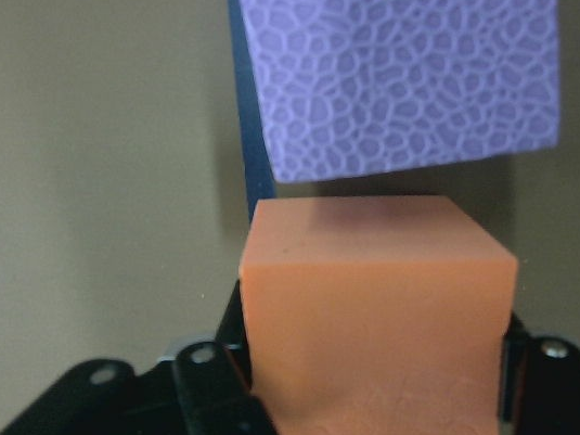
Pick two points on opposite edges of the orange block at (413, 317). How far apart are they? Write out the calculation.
Physical size ≈ 6.0 cm
Opposite edges: (245, 317), (508, 317)
Size in the image = 508 - 245 = 263 px
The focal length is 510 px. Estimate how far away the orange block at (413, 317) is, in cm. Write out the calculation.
Distance from the camera = focal length * physical size / size in the image = 510 * 6.0 / 263 = 11.6 cm
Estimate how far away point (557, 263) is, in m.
0.176
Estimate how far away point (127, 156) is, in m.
0.171
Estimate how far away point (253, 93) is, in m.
0.164
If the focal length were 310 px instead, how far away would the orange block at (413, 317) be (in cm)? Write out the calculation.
Distance from the camera = focal length * physical size / size in the image = 310 * 6.0 / 263 = 7.1 cm
